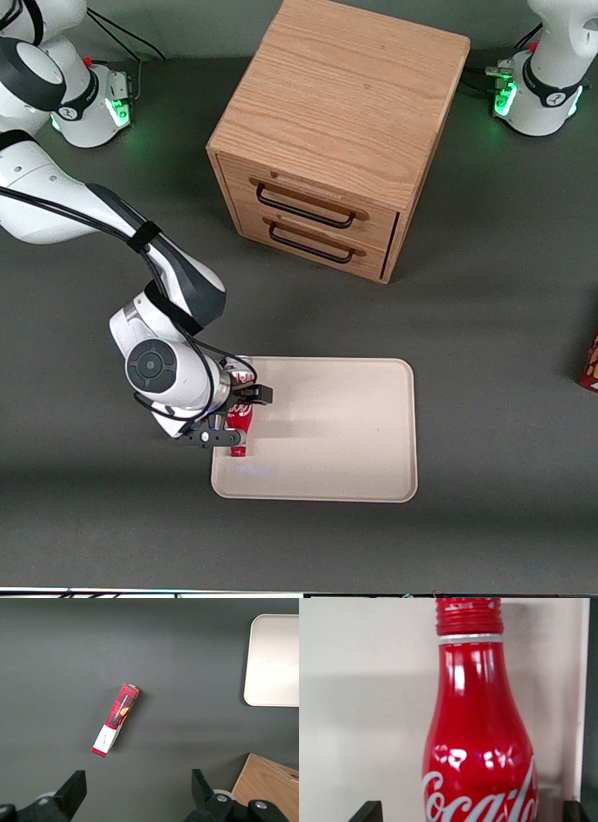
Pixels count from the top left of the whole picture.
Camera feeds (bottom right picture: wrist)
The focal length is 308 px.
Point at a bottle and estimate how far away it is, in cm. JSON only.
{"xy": [479, 773], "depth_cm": 12.2}
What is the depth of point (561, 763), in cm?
16.7
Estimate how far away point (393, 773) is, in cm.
18.8
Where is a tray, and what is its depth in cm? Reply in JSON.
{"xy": [327, 630], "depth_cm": 18.1}
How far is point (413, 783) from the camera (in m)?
0.19
